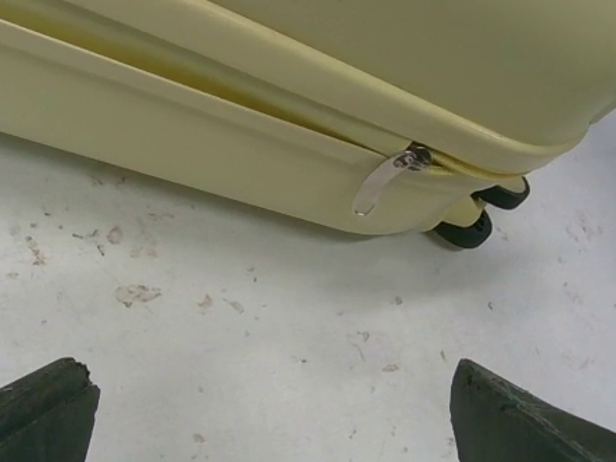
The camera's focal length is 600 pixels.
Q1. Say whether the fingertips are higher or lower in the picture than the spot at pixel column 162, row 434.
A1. The fingertips are higher in the picture.

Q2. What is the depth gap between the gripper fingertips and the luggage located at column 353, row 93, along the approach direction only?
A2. Close to 10.7 centimeters.

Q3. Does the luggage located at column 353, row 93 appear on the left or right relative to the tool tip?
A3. Right for the luggage located at column 353, row 93.

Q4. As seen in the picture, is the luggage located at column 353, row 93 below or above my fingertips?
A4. In the picture, the luggage located at column 353, row 93 is above the fingertips.

